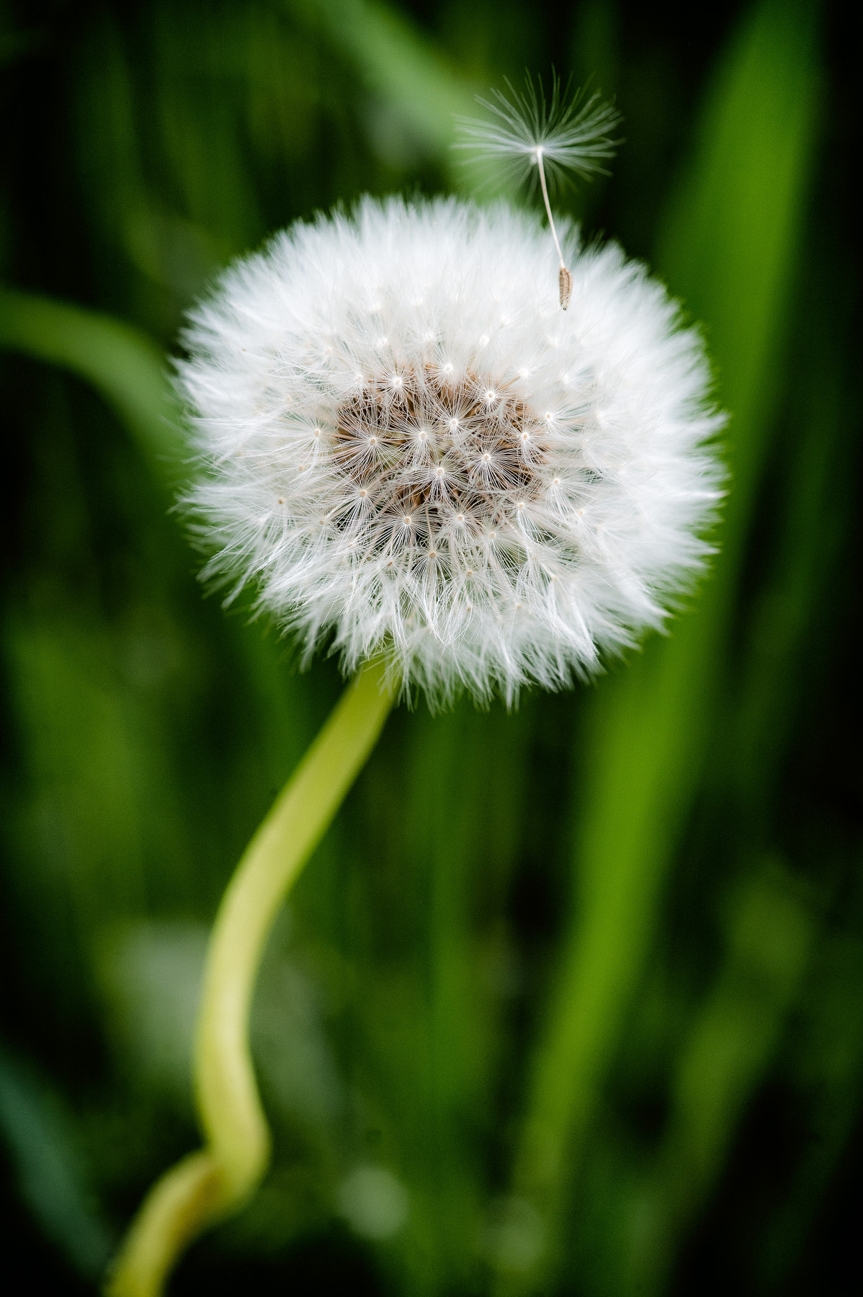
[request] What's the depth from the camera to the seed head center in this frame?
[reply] About 85 millimetres
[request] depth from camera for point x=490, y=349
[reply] About 86 millimetres
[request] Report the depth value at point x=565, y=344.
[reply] About 88 millimetres
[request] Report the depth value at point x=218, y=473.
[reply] About 95 millimetres
